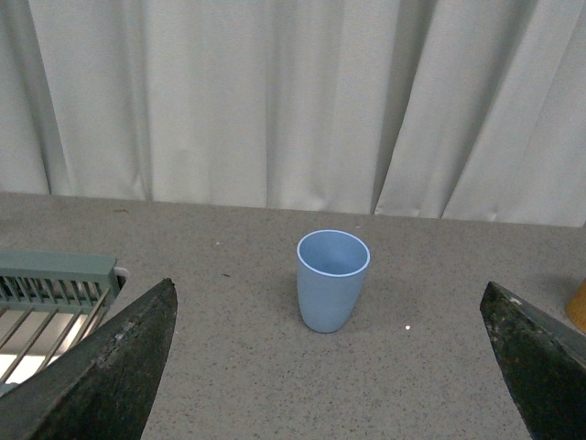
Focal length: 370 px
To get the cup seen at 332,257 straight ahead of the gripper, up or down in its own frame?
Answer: Move down.
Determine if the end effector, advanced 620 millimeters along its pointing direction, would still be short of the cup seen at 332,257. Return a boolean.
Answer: False
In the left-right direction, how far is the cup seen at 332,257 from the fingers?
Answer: Something like 3.8 centimeters to the right.
